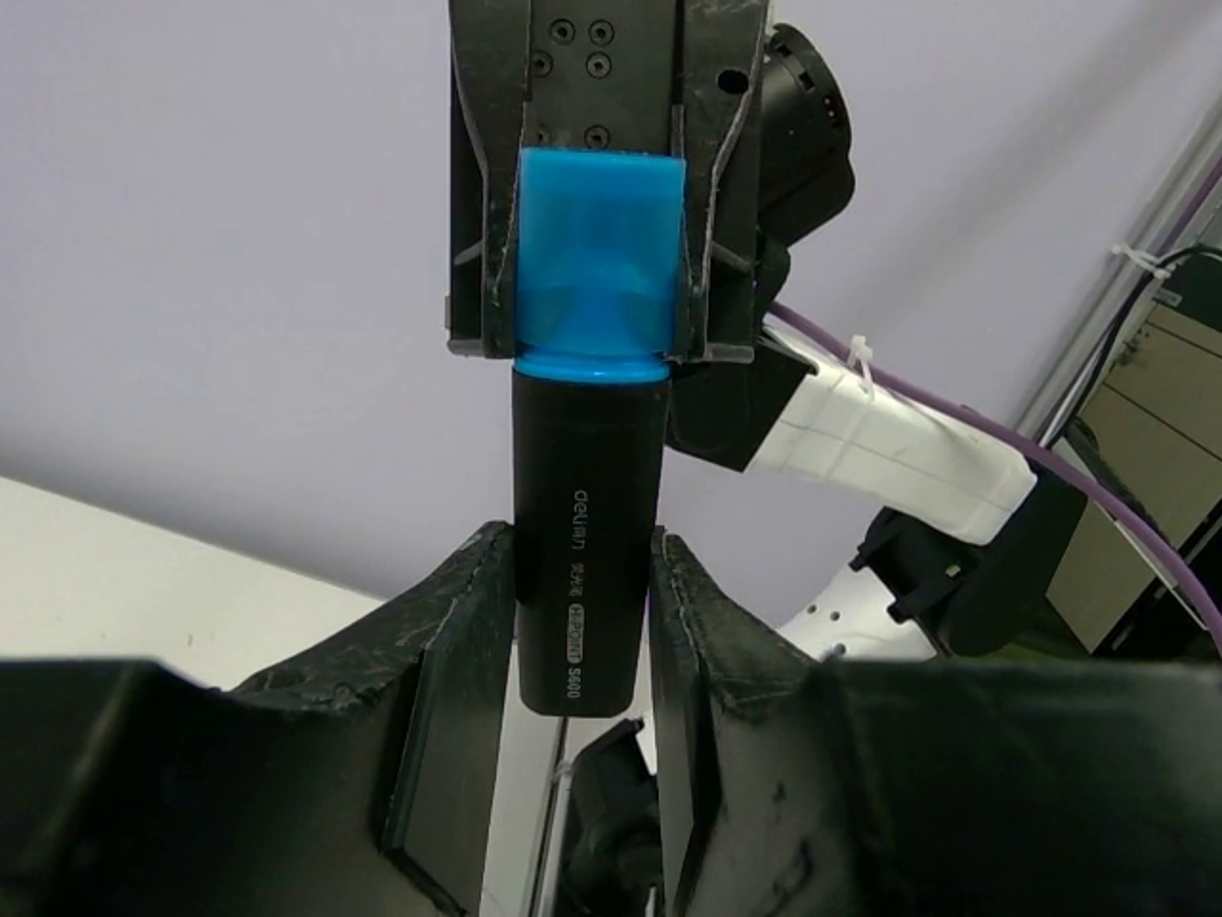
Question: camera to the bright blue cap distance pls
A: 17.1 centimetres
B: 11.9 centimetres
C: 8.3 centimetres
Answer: B: 11.9 centimetres

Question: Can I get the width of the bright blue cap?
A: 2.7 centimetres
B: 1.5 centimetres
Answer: A: 2.7 centimetres

